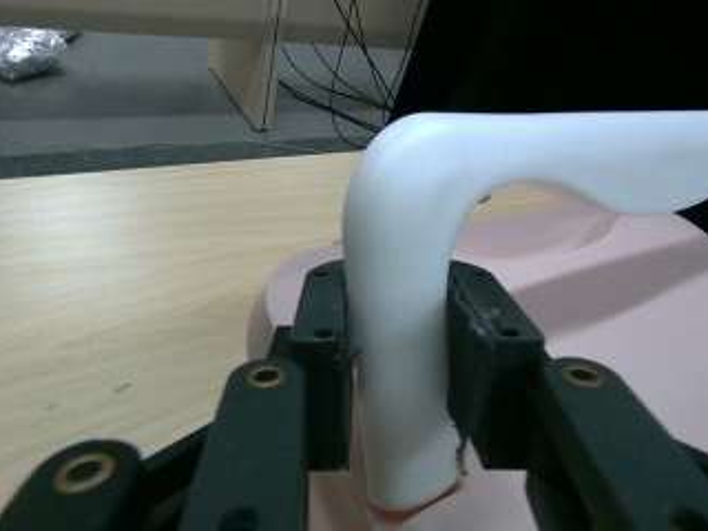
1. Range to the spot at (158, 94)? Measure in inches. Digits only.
69
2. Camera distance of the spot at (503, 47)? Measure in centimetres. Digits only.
129
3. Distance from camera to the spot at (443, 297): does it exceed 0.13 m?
No.
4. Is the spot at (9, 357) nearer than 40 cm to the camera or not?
Yes.
